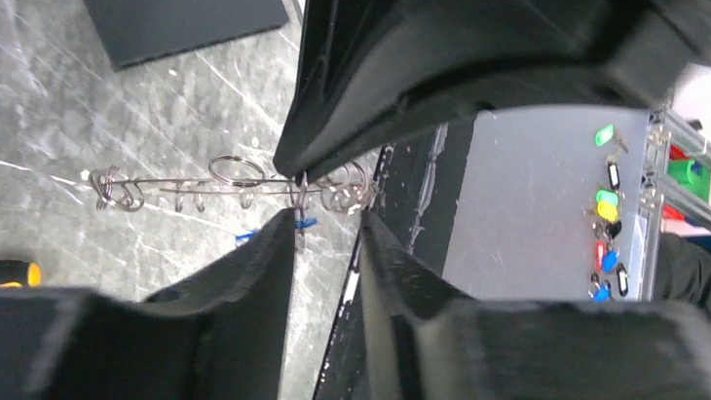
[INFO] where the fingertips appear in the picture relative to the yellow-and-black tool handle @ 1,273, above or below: above
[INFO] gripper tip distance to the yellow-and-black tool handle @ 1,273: 271 millimeters
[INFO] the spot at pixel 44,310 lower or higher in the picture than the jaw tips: lower
